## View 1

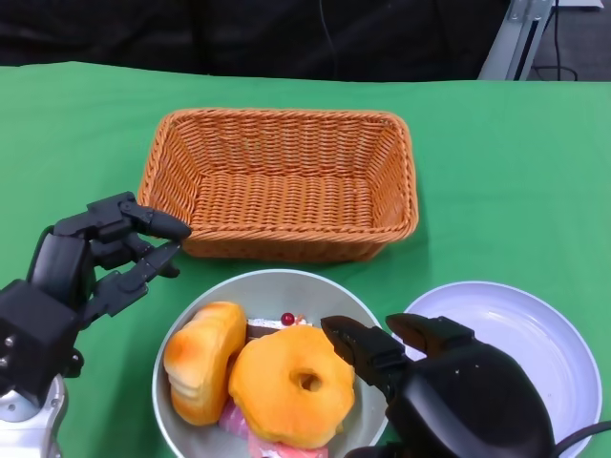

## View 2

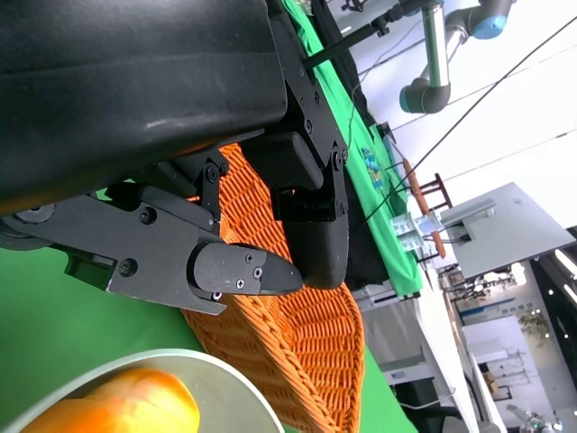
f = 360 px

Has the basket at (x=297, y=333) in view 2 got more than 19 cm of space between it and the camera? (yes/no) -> yes
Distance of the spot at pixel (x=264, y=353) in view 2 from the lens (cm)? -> 26.0 cm
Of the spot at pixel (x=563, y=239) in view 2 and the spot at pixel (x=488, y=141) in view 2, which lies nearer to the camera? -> the spot at pixel (x=563, y=239) in view 2
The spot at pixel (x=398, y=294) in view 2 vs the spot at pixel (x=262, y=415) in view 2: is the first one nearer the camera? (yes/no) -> no
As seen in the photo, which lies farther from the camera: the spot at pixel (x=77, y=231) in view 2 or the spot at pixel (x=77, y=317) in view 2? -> the spot at pixel (x=77, y=317) in view 2
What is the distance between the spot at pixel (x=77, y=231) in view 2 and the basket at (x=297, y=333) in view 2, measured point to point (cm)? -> 38.3 cm
